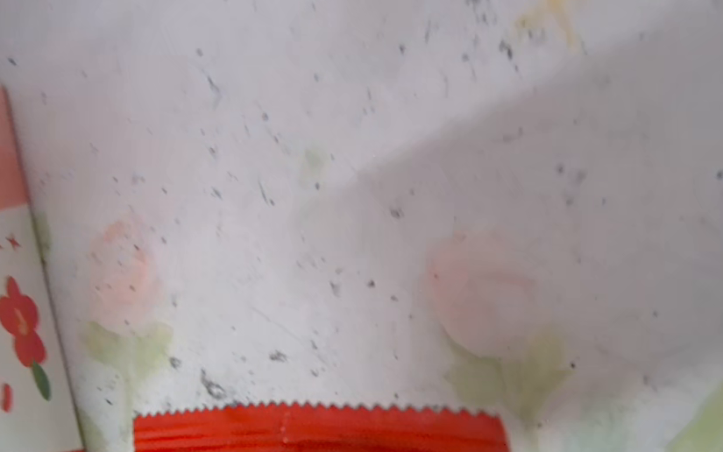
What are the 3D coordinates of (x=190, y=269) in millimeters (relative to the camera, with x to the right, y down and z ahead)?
(-73, 19, 248)

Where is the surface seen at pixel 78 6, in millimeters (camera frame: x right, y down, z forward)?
(-134, -93, 292)

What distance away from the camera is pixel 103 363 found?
10.20 inches

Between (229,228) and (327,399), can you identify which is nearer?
(327,399)

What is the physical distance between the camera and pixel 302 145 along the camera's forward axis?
0.235 metres

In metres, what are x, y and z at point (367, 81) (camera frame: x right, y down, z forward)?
(0.002, -0.047, 0.229)

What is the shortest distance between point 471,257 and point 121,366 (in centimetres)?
16.1

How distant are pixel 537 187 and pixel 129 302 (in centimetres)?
17.7

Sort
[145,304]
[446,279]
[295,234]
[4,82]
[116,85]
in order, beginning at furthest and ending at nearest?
[4,82], [116,85], [145,304], [295,234], [446,279]

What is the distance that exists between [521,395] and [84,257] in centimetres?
20.3

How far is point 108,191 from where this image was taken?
271 millimetres

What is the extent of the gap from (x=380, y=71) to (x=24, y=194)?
18.2 cm

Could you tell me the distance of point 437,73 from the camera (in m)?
0.219

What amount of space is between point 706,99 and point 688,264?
45 millimetres

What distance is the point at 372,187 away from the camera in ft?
0.726

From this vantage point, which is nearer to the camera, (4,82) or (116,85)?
(116,85)

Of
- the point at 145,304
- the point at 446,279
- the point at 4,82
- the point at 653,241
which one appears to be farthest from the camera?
the point at 4,82

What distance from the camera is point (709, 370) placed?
0.565 feet

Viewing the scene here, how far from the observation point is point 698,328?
0.575ft

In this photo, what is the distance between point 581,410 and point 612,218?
0.187ft

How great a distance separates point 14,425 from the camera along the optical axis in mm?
217

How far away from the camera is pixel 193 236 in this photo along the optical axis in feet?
0.818

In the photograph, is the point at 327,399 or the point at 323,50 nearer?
the point at 327,399
